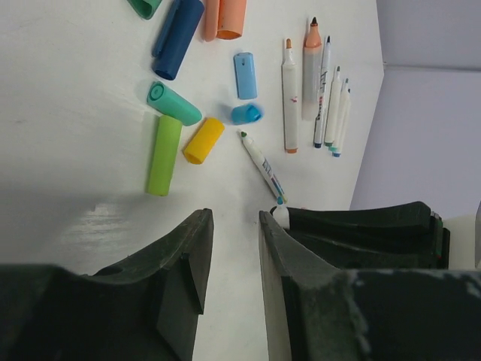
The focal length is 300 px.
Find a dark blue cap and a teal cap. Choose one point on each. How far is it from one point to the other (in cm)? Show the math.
Dark blue cap: pixel (179, 37), depth ≈ 14.2 cm
Teal cap: pixel (174, 103), depth ≈ 14.9 cm
Gap in the image plane ≈ 3.0 cm
Depth gap = 14.9 − 14.2 = 0.7 cm
Total distance = √(gap in the image plane² + depth gap²) = √(3.0² + 0.7²) = 3.1 cm
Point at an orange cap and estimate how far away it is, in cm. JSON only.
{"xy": [225, 19], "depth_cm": 15.6}
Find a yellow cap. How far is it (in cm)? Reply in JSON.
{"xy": [204, 140], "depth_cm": 17.8}
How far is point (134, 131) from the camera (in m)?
0.143
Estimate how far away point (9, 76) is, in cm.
9.5
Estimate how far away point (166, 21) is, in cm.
14.1
